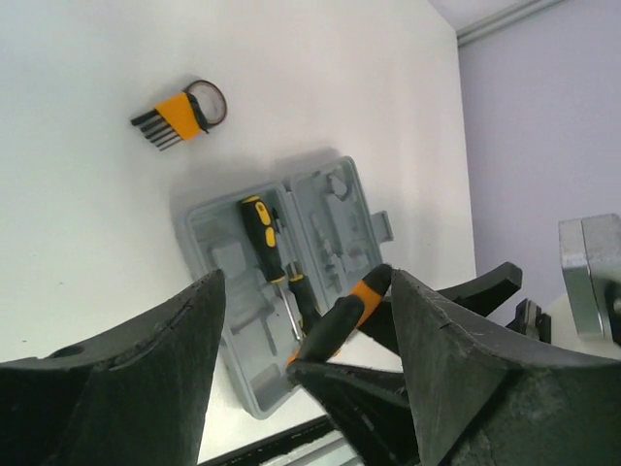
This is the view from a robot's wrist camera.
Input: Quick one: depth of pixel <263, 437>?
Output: Its depth is about 36.2 cm.
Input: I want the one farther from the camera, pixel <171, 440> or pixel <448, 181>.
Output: Probably pixel <448, 181>.
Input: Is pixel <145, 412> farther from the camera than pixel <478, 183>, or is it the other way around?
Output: It's pixel <478, 183>.
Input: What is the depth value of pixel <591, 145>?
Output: Looks like 70.2 cm.
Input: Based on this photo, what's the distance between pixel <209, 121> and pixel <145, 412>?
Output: Straight line: 30.4 cm.
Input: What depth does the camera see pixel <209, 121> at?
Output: 34.2 cm.
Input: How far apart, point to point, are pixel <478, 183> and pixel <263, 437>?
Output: 70.2 cm or so.
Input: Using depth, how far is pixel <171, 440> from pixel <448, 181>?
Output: Close to 71.9 cm.
